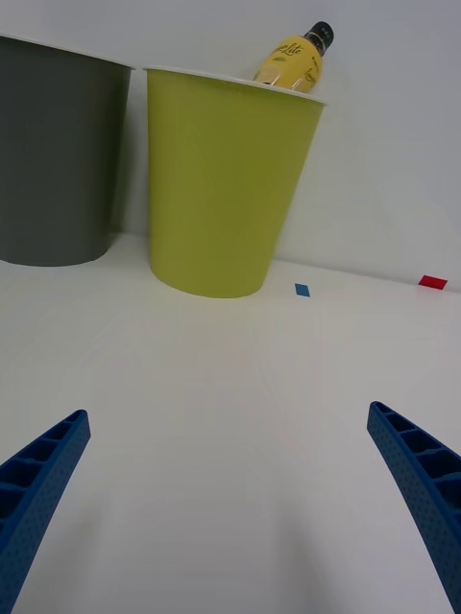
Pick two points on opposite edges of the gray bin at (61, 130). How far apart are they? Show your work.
Actual size ≈ 22.5 cm
Edge pixels: (65, 51), (65, 265)
Size in the image = 265 - 51 = 214 px
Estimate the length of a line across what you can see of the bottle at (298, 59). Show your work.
Actual size ≈ 5.7 cm
Edge pixels: (281, 43), (318, 77)
Size in the image = √((318 - 281)² + (77 - 43)²) = 50 px
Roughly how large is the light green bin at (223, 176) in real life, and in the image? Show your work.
Actual size ≈ 22.7 cm
Edge pixels: (200, 294), (236, 80)
Size in the image = √((236 - 200)² + (294 - 80)²) = 217 px
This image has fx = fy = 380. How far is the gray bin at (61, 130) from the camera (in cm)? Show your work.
Distance = focal length · actual size / size in the image = 380 · 22.5 / 214 = 40.0 cm
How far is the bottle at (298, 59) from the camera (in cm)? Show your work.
Distance = focal length · actual size / size in the image = 380 · 5.7 / 50 = 43.3 cm
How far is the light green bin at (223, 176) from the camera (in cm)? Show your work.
Distance = focal length · actual size / size in the image = 380 · 22.7 / 217 = 39.8 cm
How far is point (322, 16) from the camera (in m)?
0.455
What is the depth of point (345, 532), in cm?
22.3
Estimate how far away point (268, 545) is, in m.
0.208
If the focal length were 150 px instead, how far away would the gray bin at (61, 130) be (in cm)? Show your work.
Distance = focal length · actual size / size in the image = 150 · 22.5 / 214 = 15.8 cm
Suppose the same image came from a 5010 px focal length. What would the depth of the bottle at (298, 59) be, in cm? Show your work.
Distance = focal length · actual size / size in the image = 5010 · 5.7 / 50 = 571.1 cm
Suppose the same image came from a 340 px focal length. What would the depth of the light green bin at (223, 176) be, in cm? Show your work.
Distance = focal length · actual size / size in the image = 340 · 22.7 / 217 = 35.6 cm
